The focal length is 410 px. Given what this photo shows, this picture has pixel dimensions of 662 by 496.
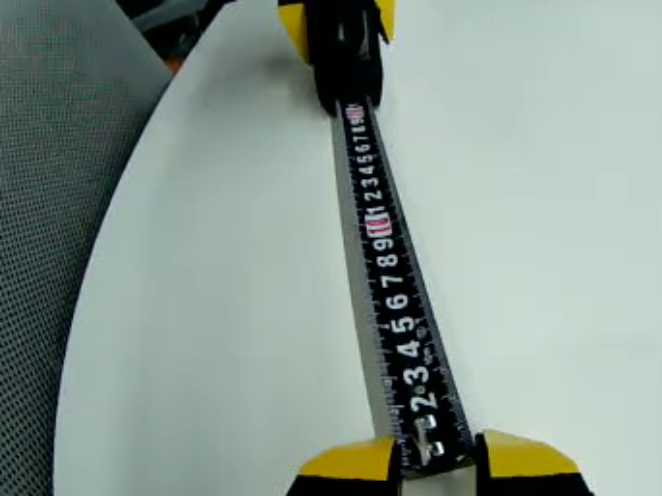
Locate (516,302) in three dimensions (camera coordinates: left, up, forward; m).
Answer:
(-0.075, -0.023, 0.154)

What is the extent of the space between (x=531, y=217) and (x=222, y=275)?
0.153 meters

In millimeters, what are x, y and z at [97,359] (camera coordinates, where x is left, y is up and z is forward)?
(120, -54, 176)

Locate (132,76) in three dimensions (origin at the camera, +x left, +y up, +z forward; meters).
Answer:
(0.203, 0.161, 0.343)

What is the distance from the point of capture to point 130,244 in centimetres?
22.4

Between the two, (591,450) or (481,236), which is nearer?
(591,450)

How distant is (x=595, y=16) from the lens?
36.4cm

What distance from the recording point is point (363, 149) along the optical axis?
22.0cm

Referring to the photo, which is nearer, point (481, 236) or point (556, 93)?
point (481, 236)

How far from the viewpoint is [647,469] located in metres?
0.097

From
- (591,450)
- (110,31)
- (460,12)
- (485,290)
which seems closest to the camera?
(591,450)

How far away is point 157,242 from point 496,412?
19.1 cm

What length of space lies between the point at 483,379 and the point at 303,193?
5.24 inches

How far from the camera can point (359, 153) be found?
0.714 feet

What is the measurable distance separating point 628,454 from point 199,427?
0.530ft

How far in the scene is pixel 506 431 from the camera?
0.123 meters

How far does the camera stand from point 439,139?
23.1 centimetres

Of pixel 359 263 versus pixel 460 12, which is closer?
pixel 359 263

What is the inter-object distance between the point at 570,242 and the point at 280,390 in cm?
14.4

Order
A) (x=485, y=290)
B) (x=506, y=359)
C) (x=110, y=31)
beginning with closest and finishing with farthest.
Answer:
(x=506, y=359) < (x=485, y=290) < (x=110, y=31)

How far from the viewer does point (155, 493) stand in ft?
0.429

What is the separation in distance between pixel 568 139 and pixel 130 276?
268mm

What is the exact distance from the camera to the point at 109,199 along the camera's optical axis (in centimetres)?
29.3
